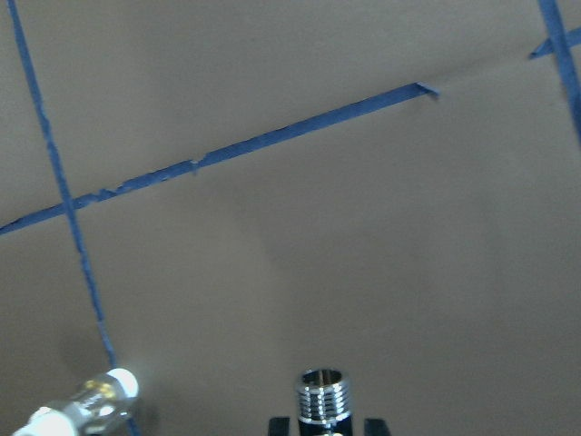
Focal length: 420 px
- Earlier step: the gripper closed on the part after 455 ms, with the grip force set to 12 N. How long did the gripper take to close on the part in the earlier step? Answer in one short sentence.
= The gripper took 455 ms to close on the part.
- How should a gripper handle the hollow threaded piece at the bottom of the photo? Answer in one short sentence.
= Hold it firmly by its sides without scraping or crushing the threads.
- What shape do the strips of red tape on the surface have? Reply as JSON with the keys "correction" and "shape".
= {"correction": "the tape is blue, not red", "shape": "long, narrow strips"}
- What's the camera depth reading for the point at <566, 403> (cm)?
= 28.0
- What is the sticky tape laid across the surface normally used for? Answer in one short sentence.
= Tape like this is normally used for masking or marking out areas.
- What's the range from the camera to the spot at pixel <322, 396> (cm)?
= 17.3
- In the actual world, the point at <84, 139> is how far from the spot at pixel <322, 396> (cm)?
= 30.1
